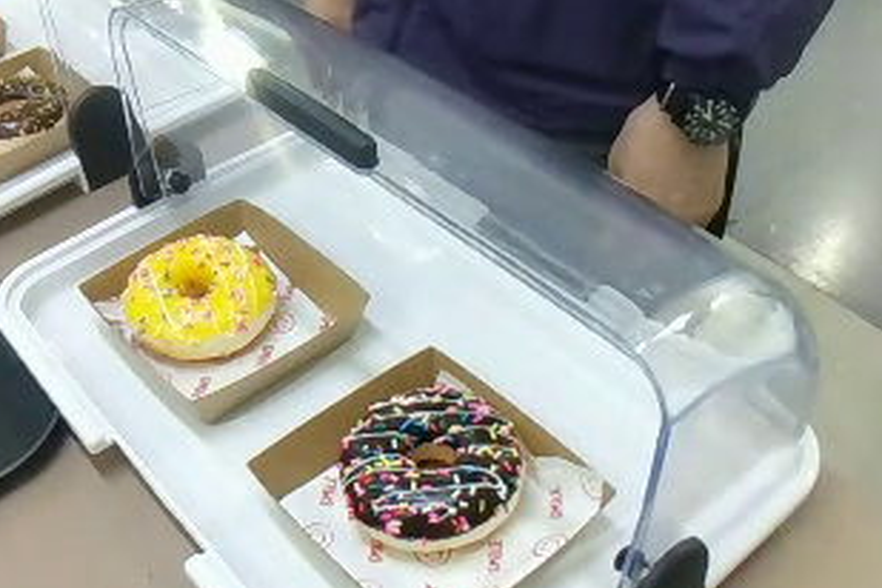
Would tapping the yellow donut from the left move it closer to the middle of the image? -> Yes
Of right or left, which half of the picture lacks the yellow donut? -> Right
